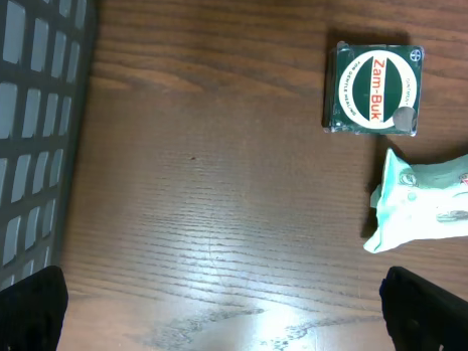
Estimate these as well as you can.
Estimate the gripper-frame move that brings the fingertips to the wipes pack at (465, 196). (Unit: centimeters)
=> Right: 17.0cm, down: 4.3cm, forward: 12.3cm
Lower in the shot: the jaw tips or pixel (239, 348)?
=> Pixel (239, 348)
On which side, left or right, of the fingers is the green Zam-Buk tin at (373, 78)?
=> Right
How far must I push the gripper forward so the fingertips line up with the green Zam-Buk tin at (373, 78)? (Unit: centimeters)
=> ~16.6cm
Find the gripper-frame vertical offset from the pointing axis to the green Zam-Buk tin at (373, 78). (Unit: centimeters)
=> Up: 2.9cm
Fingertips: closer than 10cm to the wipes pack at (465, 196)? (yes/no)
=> No
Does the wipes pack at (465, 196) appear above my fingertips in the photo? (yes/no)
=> Yes
